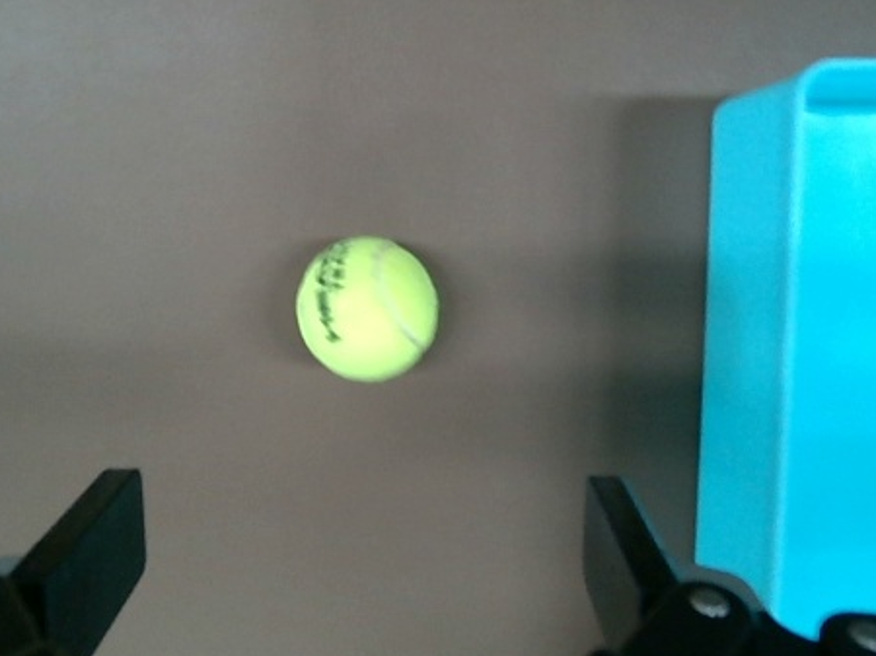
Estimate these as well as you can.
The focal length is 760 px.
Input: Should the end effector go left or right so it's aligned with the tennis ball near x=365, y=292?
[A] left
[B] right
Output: A
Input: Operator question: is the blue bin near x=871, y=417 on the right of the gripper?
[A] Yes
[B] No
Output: A
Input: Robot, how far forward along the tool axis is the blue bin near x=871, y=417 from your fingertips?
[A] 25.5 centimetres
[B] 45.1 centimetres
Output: A
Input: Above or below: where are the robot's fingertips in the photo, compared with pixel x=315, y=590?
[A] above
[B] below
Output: A
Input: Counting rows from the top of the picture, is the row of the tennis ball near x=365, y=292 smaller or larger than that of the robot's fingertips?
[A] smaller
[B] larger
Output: A
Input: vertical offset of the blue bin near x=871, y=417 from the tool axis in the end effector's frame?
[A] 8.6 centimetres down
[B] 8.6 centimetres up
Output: A
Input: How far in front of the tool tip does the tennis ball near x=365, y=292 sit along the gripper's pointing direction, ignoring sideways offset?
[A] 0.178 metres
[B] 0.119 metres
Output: A
